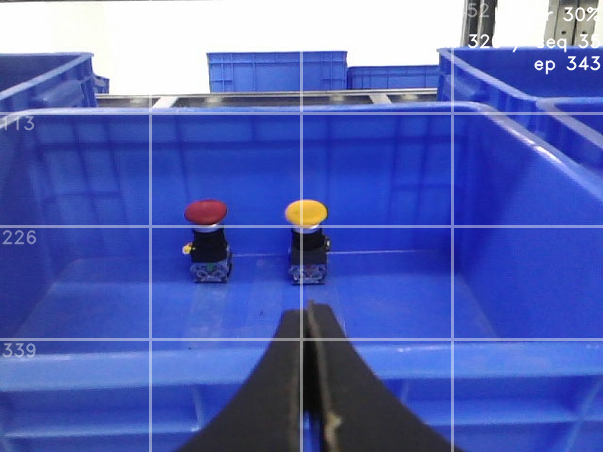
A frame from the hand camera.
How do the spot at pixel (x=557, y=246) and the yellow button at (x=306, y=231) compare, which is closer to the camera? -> the spot at pixel (x=557, y=246)
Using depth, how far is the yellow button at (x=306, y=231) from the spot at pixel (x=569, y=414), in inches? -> 10.3 inches
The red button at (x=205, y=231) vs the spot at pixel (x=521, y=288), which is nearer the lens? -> the spot at pixel (x=521, y=288)
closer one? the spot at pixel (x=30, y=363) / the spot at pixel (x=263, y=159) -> the spot at pixel (x=30, y=363)
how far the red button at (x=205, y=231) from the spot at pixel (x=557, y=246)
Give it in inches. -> 10.7 inches
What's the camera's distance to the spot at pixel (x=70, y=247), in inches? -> 17.8 inches
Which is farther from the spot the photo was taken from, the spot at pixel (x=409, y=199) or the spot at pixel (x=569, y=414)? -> the spot at pixel (x=409, y=199)
